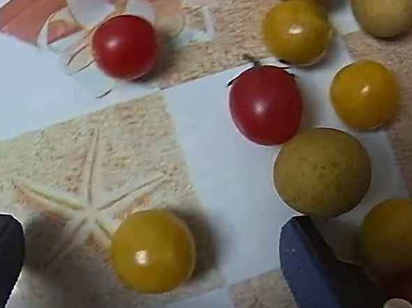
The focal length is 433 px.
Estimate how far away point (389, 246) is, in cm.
10.2
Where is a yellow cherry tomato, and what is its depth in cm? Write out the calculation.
Pixel: (153, 251)
Opposite edges: (108, 252), (196, 252)
Size in pixels = 196 - 108 = 88 px
True size ≈ 2.3 cm
Depth = focal length × true size / size in pixels = 433 × 2.3 / 88 = 11.3 cm
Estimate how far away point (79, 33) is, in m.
0.145
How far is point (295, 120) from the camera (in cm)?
11.7
